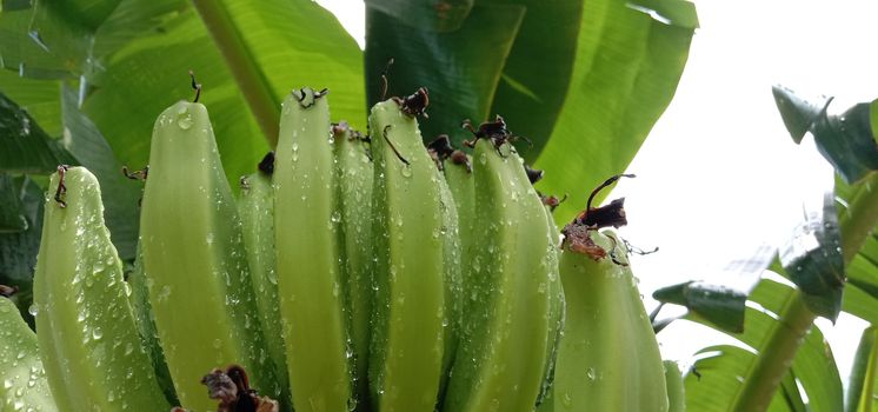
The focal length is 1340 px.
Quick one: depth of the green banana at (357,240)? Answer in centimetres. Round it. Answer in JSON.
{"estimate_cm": 64}
